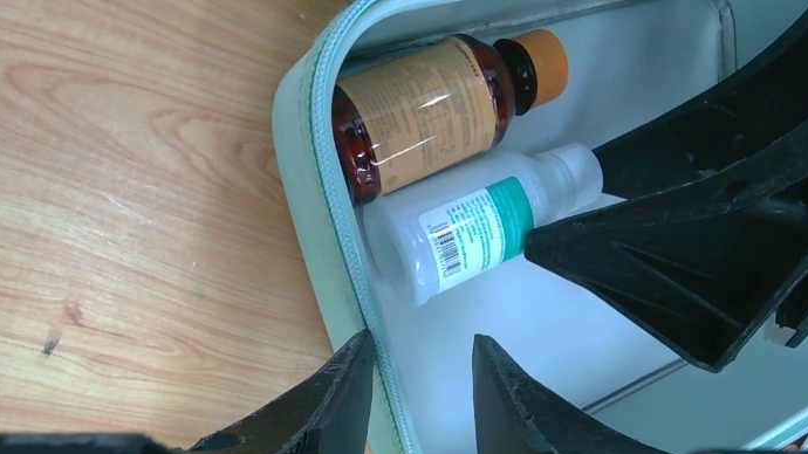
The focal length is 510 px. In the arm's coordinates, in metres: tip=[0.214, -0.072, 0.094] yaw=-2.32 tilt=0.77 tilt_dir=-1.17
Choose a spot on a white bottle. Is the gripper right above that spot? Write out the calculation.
White bottle: pixel (447, 227)
Where the gripper would land: (351, 287)
Offset right in the image ≈ 0.023 m
Offset up in the image ≈ 0.031 m
Image right, in the arm's axes = (cos(yaw), sin(yaw)) = (cos(-2.32), sin(-2.32)) = (-0.681, -0.732)
Image up, in the arm's axes = (-sin(yaw), cos(yaw)) = (0.732, -0.681)
Move = offset right × image right + offset up × image up = 0.023 × (-0.681, -0.732) + 0.031 × (0.732, -0.681) = (0.007, -0.038) m
Goal = tip + move = (0.214, -0.072) + (0.007, -0.038) = (0.221, -0.110) m
Length of the move = √(0.007² + (-0.038)²) = 0.039 m
Lined up (within 0.02 m)? 0.039 ≥ 0.02, so no
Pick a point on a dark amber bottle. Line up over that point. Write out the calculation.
Dark amber bottle: pixel (426, 108)
Where the gripper would land: (351, 287)
Offset right in the image ≈ 0.013 m
Offset up in the image ≈ 0.071 m
Image right, in the arm's axes = (cos(yaw), sin(yaw)) = (cos(-2.32), sin(-2.32)) = (-0.681, -0.732)
Image up, in the arm's axes = (-sin(yaw), cos(yaw)) = (0.732, -0.681)
Move = offset right × image right + offset up × image up = 0.013 × (-0.681, -0.732) + 0.071 × (0.732, -0.681) = (0.043, -0.058) m
Goal = tip + move = (0.214, -0.072) + (0.043, -0.058) = (0.257, -0.130) m
Length of the move = √(0.043² + (-0.058)²) = 0.072 m
Lined up to begin with (within 0.02 m)? 0.072 ≥ 0.02, so no
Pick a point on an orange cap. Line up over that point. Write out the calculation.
Orange cap: pixel (547, 53)
Where the gripper would land: (351, 287)
Offset right in the image ≈ 0.067 m
Offset up in the image ≈ 0.097 m
Image right, in the arm's axes = (cos(yaw), sin(yaw)) = (cos(-2.32), sin(-2.32)) = (-0.681, -0.732)
Image up, in the arm's axes = (-sin(yaw), cos(yaw)) = (0.732, -0.681)
Move = offset right × image right + offset up × image up = 0.067 × (-0.681, -0.732) + 0.097 × (0.732, -0.681) = (0.025, -0.115) m
Goal = tip + move = (0.214, -0.072) + (0.025, -0.115) = (0.239, -0.187) m
Length of the move = √(0.025² + (-0.115)²) = 0.118 m
Lined up to begin with (within 0.02 m)? 0.118 ≥ 0.02, so no
